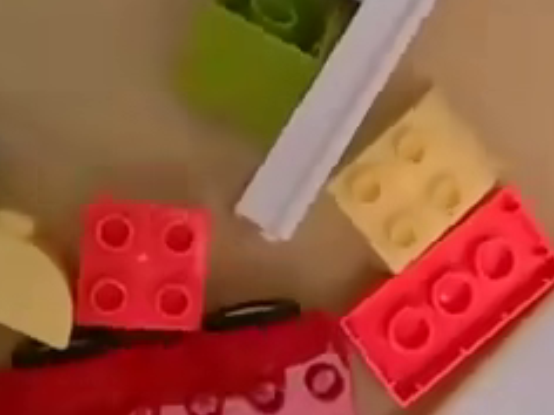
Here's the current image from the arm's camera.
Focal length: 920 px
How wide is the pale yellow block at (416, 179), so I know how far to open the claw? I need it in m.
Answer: Approximately 0.032 metres.
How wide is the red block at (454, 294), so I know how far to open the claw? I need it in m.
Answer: Approximately 0.032 metres.
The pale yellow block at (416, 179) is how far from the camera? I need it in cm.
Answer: Estimated at 25.2 centimetres.
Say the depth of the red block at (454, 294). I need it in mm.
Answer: It's 263 millimetres away.
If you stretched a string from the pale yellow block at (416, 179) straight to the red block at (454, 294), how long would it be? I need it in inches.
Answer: approx 1.4 inches
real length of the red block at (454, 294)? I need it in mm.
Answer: Maybe 65 millimetres.
